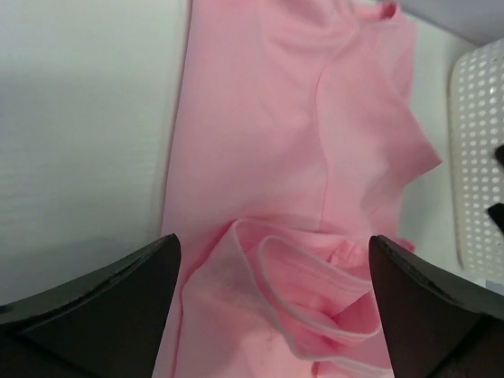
The pink cloth at x=300, y=145 — how far ahead of the fingertips along the approach axis?
Answer: Approximately 9.6 centimetres.
To grab the pink cloth at x=300, y=145, do I steer left or right?
Answer: Right.
